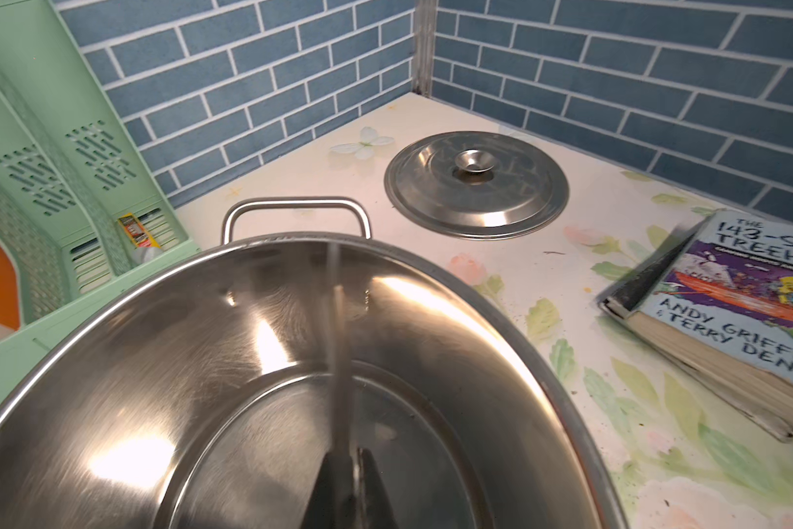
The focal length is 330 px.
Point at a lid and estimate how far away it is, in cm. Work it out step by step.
Location: (474, 185)
Edges: (385, 185), (567, 185)
Apparent span = 567 − 385 = 182 px
Physical span ≈ 25.8 cm
Distance from the camera = focal length × physical span / apparent span = 330 × 25.8 / 182 = 46.8 cm
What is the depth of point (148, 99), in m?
0.466
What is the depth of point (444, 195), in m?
0.461
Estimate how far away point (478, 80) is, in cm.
65.3
